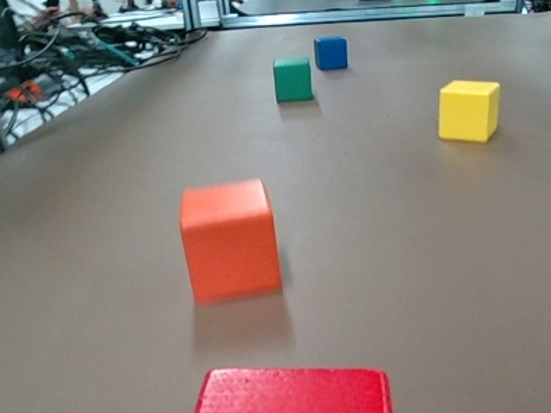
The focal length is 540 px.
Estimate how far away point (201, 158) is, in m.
0.541
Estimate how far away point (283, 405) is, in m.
0.131
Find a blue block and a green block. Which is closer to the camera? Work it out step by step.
Blue block: at (331, 49), depth ≈ 94.0 cm
Green block: at (290, 70), depth ≈ 73.0 cm
Depths: 73.0 < 94.0
Closer to the camera: green block
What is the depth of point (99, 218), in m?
0.420
